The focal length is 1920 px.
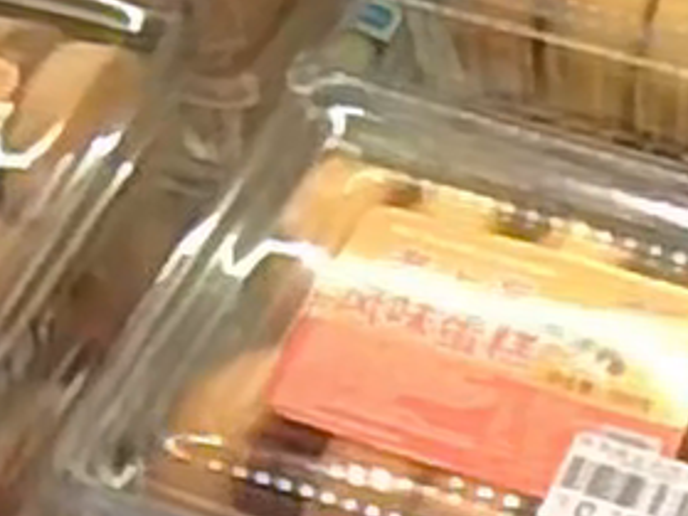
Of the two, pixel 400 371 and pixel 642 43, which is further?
pixel 642 43

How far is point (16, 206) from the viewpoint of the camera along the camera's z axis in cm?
51.6

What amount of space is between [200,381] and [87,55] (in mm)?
111

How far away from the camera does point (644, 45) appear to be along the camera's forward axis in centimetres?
55.1

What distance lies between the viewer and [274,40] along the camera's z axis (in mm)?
639

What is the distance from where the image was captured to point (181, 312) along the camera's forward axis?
0.491 meters

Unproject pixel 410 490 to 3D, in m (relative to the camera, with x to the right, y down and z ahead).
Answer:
(0.016, 0.055, 0.452)

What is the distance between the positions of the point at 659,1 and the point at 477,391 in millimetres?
147

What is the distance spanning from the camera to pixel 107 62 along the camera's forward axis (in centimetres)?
53.7

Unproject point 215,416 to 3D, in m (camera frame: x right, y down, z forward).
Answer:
(-0.030, 0.038, 0.465)

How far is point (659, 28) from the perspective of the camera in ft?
1.800

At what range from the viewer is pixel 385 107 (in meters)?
0.524

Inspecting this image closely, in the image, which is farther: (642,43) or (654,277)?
(642,43)

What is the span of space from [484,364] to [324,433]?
0.043m

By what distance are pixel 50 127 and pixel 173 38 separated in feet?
0.142

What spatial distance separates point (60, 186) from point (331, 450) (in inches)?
4.35

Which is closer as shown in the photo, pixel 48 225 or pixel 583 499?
pixel 583 499

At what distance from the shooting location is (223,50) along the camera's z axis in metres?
0.625

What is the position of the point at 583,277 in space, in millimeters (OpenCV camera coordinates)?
(61, 5, 486)

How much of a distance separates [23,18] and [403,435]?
17.8 cm

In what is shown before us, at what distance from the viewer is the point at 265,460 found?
0.458m
